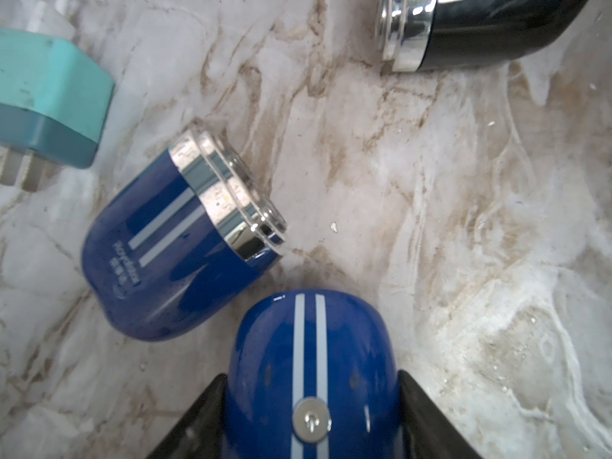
Quick one: depth of the spot at (120,164)? In mm, please. -> 128
From the viewpoint of this shot, is the spot at (89,269) under 52 mm away? Answer yes or no. -> No.
Let me check the distance from the spot at (489,173) to the spot at (433,353). In mm, please. -> 72
Are the camera and the spot at (513,313) separated by more than 200 mm? Answer yes or no. -> No.
What is the depth value of the spot at (489,173)? In mm, please. -> 104
